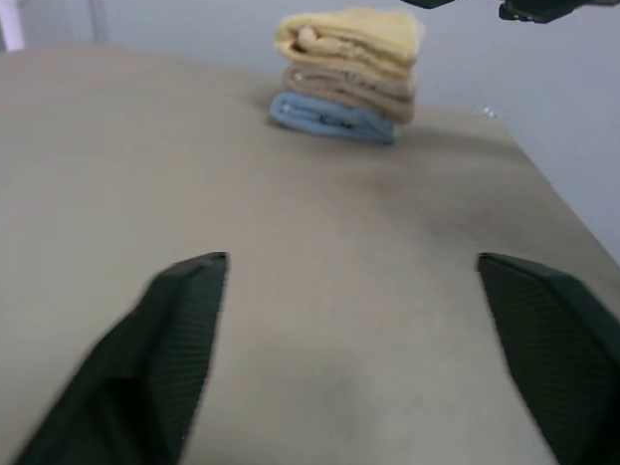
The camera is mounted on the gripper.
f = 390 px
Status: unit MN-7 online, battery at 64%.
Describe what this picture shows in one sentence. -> A stack of folded yellow, brownish and blue cloths sits at the far side of a mostly bare beige surface, with dark gripper fingers in the foreground.
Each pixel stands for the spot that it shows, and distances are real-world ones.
Any idea how far the spot at [527, 308] is from the spot at [332, 127]? No need to be exact. -> 39 centimeters
In three-dimensional space, how far apart are the blue cloth seen at [333, 116] and the beige towel seen at [344, 85]? No need to be exact. -> 4 centimeters
the depth at the beige towel seen at [344, 85]? No need to be exact. -> 42 centimeters
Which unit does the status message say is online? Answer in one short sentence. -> The unit online is MN-7.
Could you tell me how far apart the spot at [545, 316] and the spot at [333, 177] really are? No need to be exact. -> 29 centimeters
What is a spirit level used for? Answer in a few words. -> Checking if a surface is level
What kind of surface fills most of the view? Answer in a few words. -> A plain beige surface
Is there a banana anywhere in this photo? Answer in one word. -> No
